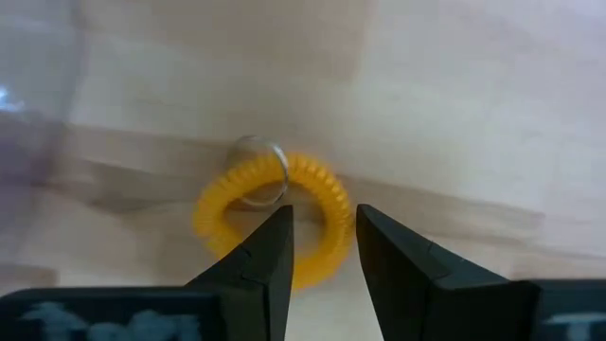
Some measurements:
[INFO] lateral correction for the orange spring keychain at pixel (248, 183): Left.
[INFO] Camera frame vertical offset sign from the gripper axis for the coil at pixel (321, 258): Down.
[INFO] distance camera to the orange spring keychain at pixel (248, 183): 4 inches.
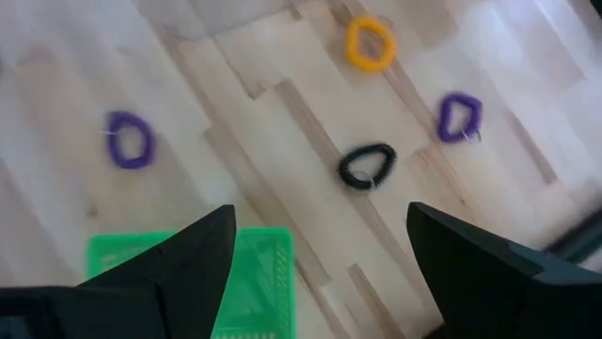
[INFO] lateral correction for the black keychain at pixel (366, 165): Right.
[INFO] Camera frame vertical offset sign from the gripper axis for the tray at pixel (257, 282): Down.
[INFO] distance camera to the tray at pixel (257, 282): 11 inches.
